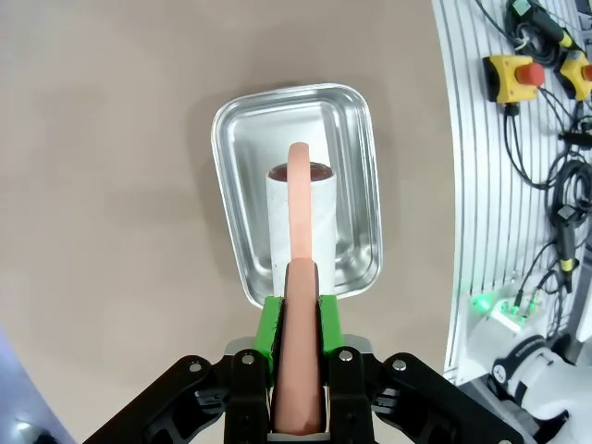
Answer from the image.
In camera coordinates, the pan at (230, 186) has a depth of 26.4 cm.
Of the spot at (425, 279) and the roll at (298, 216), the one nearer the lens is the roll at (298, 216).
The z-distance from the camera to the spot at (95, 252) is 30.6 cm.
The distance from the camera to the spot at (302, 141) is 30.8 cm.
